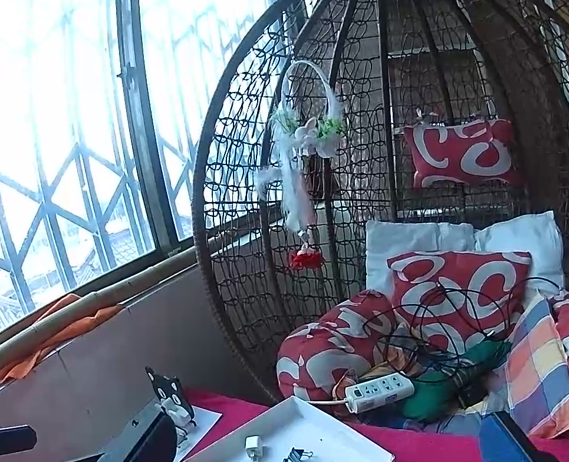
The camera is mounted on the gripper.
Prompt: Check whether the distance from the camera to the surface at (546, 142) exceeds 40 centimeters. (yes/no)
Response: yes

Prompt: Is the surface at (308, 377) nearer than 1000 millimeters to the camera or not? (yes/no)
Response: yes

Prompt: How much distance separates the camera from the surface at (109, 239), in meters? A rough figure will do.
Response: 0.94 meters

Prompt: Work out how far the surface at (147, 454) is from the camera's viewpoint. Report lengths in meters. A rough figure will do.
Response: 0.08 meters

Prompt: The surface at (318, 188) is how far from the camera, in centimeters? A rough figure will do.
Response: 103 centimeters

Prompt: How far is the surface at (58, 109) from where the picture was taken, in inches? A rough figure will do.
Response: 32 inches

